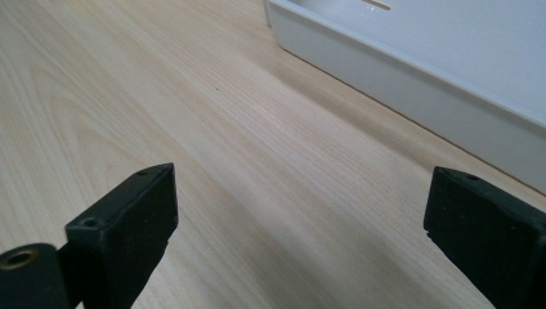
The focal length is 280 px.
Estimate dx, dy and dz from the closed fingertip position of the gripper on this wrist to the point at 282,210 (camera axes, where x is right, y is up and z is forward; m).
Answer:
(-0.004, -0.018, 0.023)

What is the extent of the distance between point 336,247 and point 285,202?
3.1 centimetres

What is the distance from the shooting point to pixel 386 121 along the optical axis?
0.491ft

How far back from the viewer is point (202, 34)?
0.658 ft

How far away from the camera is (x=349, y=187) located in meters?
0.136

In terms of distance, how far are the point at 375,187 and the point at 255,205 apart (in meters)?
0.059

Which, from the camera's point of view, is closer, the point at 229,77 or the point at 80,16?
the point at 229,77

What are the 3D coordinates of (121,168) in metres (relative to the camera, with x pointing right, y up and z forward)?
(-0.085, -0.007, 0.158)

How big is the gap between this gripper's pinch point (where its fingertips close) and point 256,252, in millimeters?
43

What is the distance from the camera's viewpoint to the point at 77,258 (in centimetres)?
5.7

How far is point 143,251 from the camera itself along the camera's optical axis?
2.81 inches

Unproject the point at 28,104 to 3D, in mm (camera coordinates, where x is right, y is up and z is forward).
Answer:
(-167, 35, 191)

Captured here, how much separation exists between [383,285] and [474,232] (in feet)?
0.181

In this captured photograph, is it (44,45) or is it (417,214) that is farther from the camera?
(44,45)

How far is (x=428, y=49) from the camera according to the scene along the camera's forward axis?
0.165m

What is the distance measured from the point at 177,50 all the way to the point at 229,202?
12.1 cm

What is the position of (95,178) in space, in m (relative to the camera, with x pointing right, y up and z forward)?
(-0.099, -0.013, 0.157)

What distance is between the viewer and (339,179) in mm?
138

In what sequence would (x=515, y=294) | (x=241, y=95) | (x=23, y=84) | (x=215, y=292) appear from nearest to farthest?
(x=515, y=294)
(x=215, y=292)
(x=241, y=95)
(x=23, y=84)

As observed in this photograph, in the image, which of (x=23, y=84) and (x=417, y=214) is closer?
(x=417, y=214)

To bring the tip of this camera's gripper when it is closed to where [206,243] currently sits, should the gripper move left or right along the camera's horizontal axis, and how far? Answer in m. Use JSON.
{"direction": "left", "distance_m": 0.040}

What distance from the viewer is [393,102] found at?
14.5cm

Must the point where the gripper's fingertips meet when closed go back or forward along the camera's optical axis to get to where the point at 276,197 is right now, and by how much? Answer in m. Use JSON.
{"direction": "forward", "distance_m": 0.026}

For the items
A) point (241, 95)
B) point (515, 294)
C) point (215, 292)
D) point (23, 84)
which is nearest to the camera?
point (515, 294)

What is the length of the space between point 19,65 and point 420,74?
10.80 inches

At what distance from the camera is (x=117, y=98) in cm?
18.3

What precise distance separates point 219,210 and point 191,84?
88 mm
